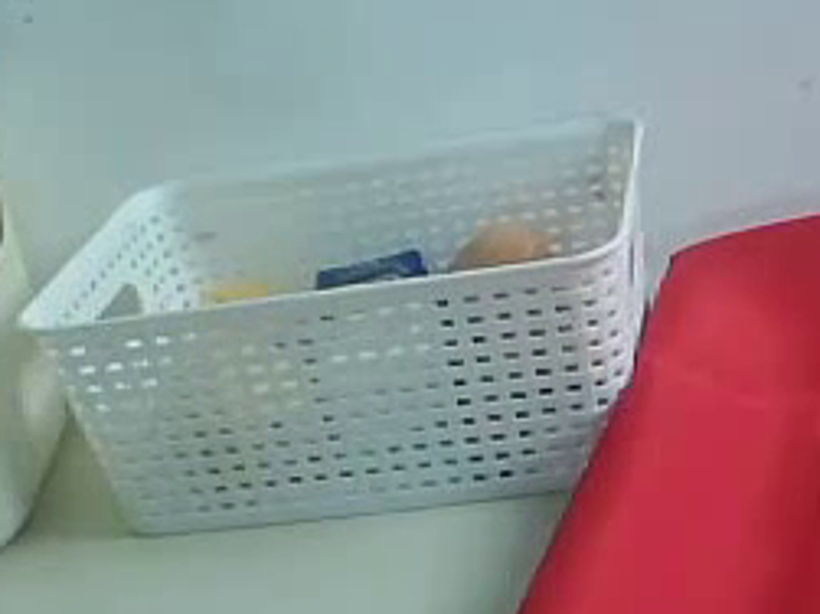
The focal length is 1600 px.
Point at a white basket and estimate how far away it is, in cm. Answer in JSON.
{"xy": [432, 387], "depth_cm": 55.2}
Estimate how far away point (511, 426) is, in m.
0.557
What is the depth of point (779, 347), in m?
0.593
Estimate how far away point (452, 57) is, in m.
0.663
